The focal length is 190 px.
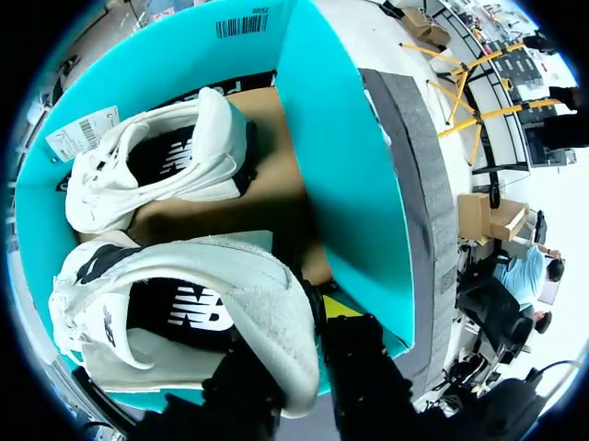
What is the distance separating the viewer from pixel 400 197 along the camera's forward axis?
0.086 m

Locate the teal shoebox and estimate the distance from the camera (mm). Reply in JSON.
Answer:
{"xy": [340, 156], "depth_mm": 125}

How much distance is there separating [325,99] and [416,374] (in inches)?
24.80

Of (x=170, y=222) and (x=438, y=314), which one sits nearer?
(x=170, y=222)

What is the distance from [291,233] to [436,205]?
10.59 inches

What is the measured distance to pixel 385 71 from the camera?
108.6 centimetres

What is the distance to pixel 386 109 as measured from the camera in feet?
0.839

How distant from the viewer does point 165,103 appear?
0.456 feet

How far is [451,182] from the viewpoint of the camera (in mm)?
1298

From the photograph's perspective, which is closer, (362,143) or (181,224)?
(362,143)

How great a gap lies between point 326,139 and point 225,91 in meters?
0.156

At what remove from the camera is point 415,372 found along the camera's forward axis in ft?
1.156

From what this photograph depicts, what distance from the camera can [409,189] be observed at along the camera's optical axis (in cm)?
27.7

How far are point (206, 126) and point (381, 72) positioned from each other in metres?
0.334

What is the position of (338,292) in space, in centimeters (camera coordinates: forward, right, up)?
(21.8, 3.5, -7.9)

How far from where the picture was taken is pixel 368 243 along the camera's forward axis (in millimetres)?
130

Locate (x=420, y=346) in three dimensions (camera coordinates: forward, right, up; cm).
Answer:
(33.5, 26.5, -28.7)

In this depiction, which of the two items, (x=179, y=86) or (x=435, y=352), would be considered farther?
(x=435, y=352)
